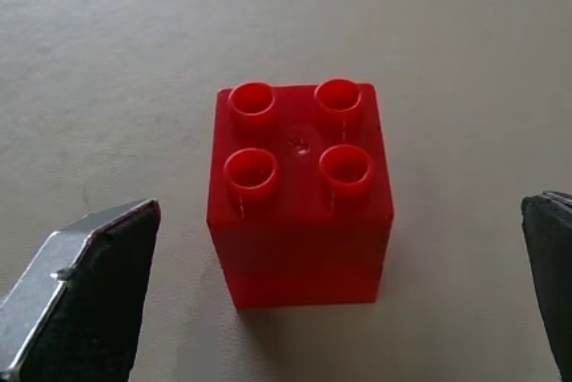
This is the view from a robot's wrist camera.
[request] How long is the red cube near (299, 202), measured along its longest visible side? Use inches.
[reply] 1.9 in
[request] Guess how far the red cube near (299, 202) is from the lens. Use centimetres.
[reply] 9.4 cm
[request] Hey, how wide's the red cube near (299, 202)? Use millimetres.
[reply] 33 mm
